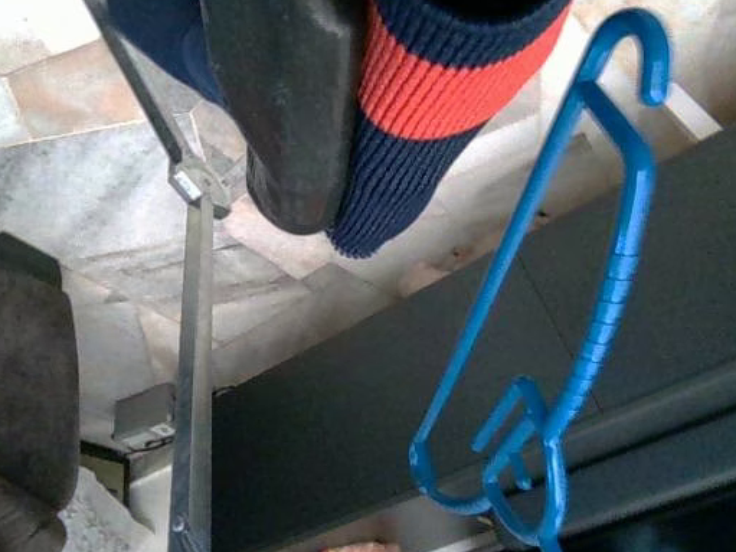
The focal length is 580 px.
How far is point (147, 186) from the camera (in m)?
0.95
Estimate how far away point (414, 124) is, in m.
0.06
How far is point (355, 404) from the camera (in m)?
0.93
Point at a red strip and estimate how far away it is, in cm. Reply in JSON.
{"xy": [415, 98], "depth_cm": 6.0}
